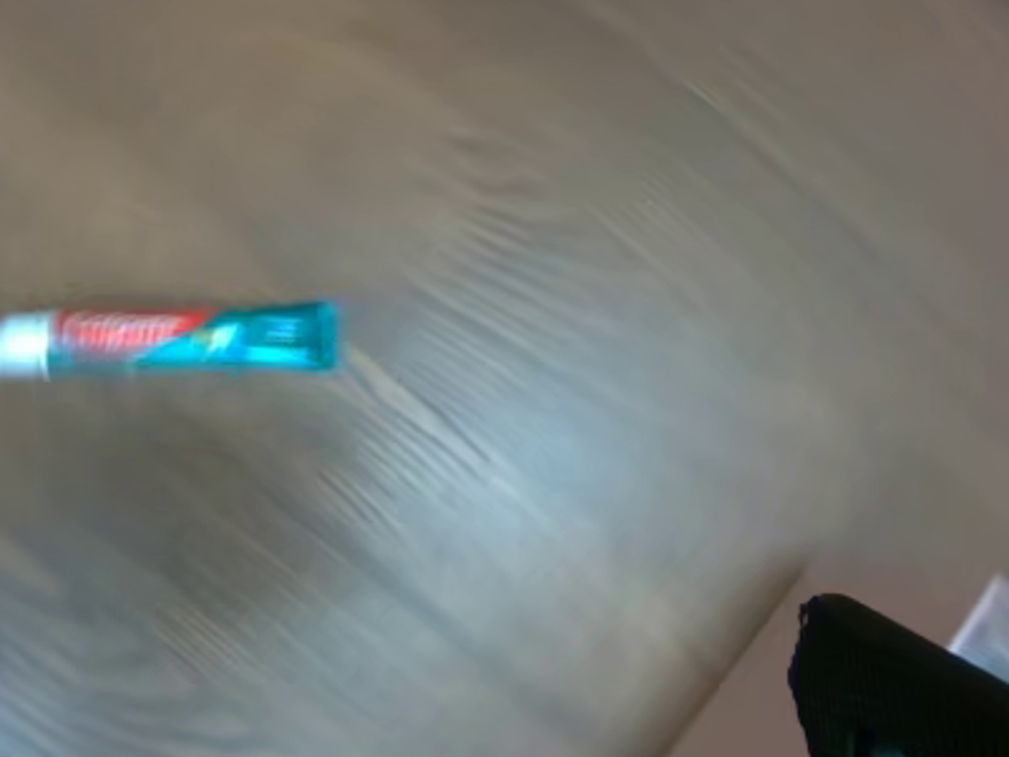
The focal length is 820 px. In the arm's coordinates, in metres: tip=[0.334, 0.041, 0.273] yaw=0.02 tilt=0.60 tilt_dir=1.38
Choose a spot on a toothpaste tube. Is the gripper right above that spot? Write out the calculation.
Toothpaste tube: at (64, 343)
Spot straight below the gripper: (305, 482)
Error right in the image ≈ -0.110 m
Error up in the image ≈ 0.061 m
Image right, in the arm's axes = (cos(yaw), sin(yaw)) = (cos(0.02), sin(0.02)) = (1.000, 0.020)
Image up, in the arm's axes = (-sin(yaw), cos(yaw)) = (-0.020, 1.000)
Move = error right × image right + error up × image up = -0.110 × (1.000, 0.020) + 0.061 × (-0.020, 1.000) = (-0.111, 0.059) m
New position = tip + move = (0.334, 0.041) + (-0.111, 0.059) = (0.223, 0.100) m
Distance to move = √((-0.111)² + 0.059²) = 0.126 m
Lined up (within 0.02 m)? 0.126 ≥ 0.02, so no
